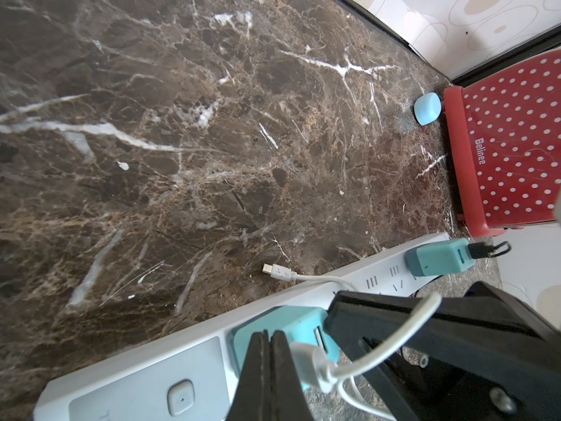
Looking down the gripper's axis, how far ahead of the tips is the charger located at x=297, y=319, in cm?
About 1.8 centimetres.
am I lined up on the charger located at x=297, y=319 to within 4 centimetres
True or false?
True.
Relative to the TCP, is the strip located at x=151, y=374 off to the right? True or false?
False.
